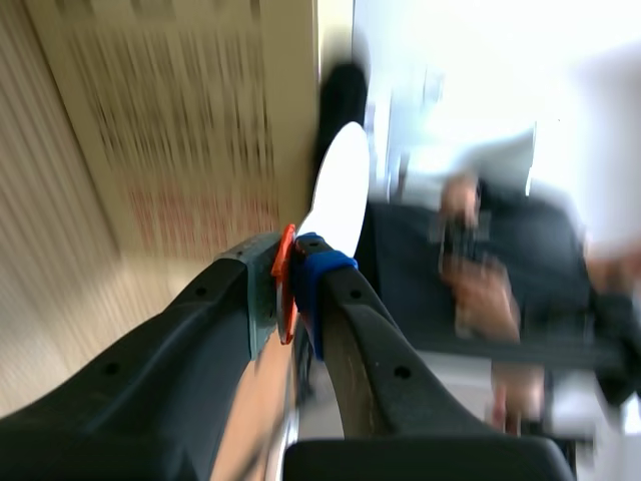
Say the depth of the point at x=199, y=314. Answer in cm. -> 7.5 centimetres from the camera.
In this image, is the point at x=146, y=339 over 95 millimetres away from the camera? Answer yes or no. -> No.
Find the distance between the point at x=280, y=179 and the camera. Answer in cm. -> Approximately 14.3 centimetres.
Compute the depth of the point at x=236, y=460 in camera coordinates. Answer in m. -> About 0.416 metres from the camera.
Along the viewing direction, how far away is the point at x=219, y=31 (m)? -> The camera is 0.118 metres from the point at x=219, y=31.
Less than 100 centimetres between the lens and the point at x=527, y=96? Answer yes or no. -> No.
